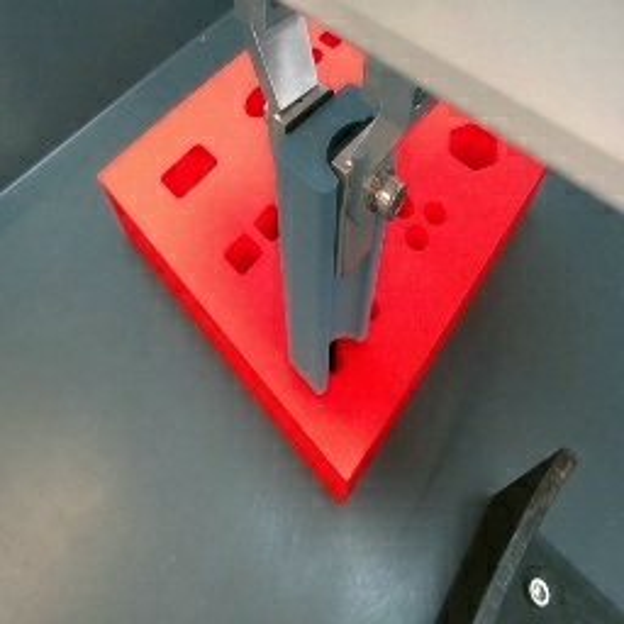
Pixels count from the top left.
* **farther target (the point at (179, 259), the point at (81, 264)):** point at (81, 264)
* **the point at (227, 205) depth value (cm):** 24.7
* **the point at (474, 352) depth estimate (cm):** 25.6
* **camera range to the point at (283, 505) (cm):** 22.1
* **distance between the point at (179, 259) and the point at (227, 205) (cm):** 4.1
